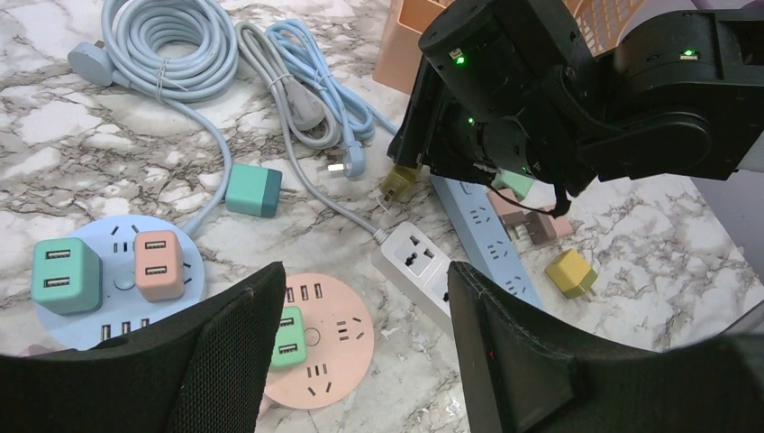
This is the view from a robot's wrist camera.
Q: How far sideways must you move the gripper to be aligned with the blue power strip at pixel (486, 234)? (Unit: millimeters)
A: 119mm right
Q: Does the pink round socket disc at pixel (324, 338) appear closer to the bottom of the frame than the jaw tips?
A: yes
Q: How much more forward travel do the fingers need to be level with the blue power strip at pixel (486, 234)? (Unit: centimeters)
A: approx. 17.8cm
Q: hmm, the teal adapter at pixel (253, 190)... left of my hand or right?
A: left
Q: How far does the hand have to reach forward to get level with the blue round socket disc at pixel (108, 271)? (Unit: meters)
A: approx. 0.076m
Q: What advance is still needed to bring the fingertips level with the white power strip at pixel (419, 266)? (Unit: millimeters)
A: approx. 126mm
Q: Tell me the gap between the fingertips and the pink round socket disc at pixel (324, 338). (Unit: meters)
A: approx. 0.194m
